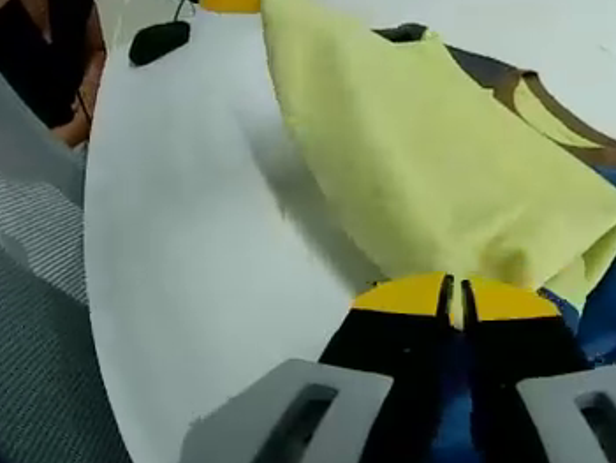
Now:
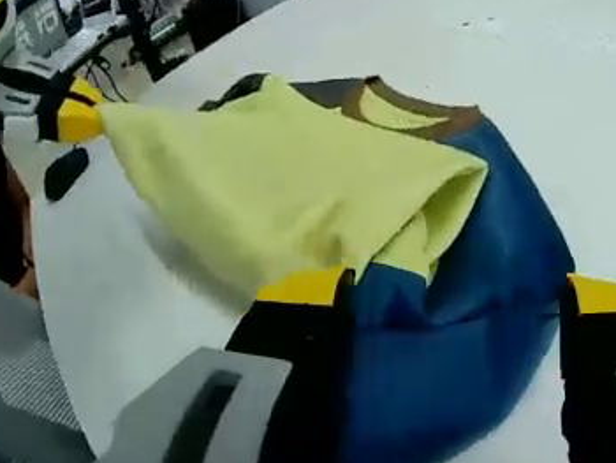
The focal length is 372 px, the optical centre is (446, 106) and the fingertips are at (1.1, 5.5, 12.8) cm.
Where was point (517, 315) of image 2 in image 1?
out of view
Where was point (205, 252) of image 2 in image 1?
[349, 207]
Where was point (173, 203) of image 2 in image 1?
[326, 135]
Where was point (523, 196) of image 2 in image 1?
out of view
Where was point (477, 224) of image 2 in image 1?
[615, 270]
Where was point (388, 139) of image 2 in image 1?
[548, 150]
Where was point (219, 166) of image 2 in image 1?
[393, 115]
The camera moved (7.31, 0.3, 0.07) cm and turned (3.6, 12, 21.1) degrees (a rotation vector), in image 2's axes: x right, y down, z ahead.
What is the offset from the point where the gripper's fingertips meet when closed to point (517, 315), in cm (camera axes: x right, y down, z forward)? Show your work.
Same point in image 1: out of view, so can't triangulate
Estimated depth ≈ 14.7 cm
Right of the camera ≈ 3.2 cm
Down from the camera ≈ 9.5 cm
Offset = (right, down, depth) - fingertips = (3.2, 9.5, 14.7) - (1.1, 5.5, 12.8) = (2.1, 4.0, 1.9) cm
Between the fingers? no
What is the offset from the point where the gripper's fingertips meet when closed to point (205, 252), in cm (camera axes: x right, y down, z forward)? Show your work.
Same point in image 1: (349, 207)
Lens distortion: too large to triangulate
Estimated depth ≈ 15.9 cm
Right of the camera ≈ -13.1 cm
Down from the camera ≈ 7.9 cm
Offset = (right, down, depth) - fingertips = (-13.1, 7.9, 15.9) - (1.1, 5.5, 12.8) = (-14.2, 2.4, 3.1) cm
Between the fingers? no
